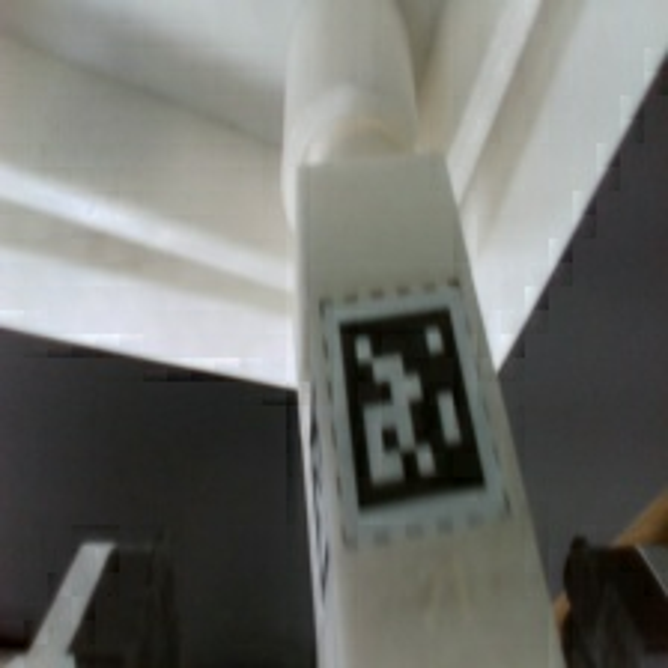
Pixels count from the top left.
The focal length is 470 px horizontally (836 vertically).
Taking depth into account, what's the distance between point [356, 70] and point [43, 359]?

15.2 cm

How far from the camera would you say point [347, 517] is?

7.0 cm

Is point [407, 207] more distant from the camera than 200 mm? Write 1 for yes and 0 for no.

0

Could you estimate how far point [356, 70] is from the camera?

10.3 cm

